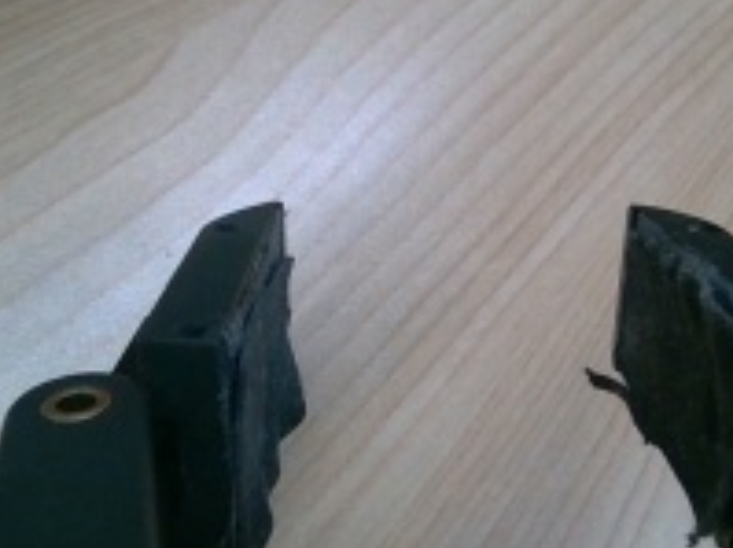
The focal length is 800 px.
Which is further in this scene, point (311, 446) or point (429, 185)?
point (429, 185)

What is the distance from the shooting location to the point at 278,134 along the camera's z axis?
150 millimetres

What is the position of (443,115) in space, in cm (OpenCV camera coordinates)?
(1.6, -3.3, 16.3)

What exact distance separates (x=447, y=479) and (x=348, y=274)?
40mm

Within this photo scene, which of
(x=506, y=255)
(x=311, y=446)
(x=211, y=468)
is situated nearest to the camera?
(x=211, y=468)

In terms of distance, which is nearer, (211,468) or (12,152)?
(211,468)

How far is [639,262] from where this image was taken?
0.314 ft

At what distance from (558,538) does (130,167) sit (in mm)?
97

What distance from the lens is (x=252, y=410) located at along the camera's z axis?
0.268 ft

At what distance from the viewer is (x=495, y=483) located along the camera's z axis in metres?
0.137

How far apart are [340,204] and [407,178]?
0.015 meters

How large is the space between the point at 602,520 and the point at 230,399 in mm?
90

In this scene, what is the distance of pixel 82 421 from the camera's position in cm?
6.9

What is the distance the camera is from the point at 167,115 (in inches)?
5.71

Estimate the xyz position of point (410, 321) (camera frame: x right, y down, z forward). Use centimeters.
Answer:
(0.8, 0.9, 14.4)

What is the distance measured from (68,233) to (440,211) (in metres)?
0.067

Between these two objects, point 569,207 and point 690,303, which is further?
point 569,207

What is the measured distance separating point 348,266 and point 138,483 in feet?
0.279

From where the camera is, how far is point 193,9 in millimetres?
155

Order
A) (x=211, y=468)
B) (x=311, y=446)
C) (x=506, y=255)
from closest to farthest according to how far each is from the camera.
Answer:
(x=211, y=468) → (x=311, y=446) → (x=506, y=255)

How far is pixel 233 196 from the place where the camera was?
0.468 ft

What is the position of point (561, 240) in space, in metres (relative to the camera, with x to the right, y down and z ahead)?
(0.039, -0.007, 0.160)

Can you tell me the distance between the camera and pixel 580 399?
0.485 ft
